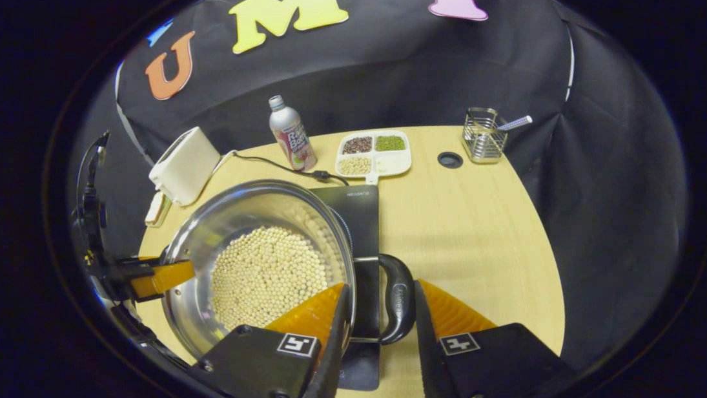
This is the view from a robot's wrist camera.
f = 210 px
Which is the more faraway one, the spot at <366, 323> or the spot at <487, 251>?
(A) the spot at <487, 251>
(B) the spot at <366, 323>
A
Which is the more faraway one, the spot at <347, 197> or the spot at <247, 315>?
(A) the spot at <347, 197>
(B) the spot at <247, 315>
A
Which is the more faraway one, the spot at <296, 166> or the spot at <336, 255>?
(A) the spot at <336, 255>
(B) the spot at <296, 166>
B
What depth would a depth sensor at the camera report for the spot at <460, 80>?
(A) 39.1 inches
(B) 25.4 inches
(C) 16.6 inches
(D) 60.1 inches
C
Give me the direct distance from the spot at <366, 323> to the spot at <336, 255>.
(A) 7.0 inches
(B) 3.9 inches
B
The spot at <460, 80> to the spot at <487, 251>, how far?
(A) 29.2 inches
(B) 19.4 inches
B
